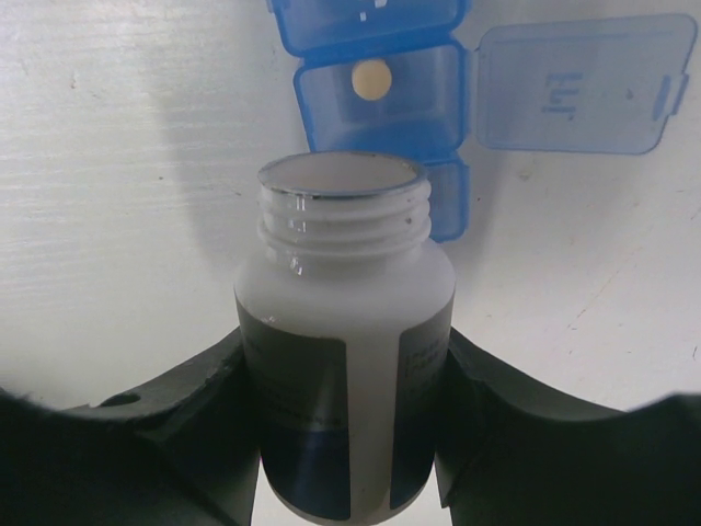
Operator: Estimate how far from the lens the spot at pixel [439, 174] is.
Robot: 11.4 centimetres
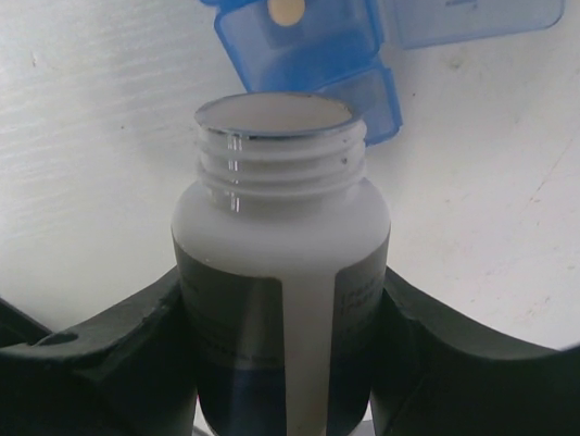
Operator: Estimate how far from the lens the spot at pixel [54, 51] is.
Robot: 12.4 centimetres
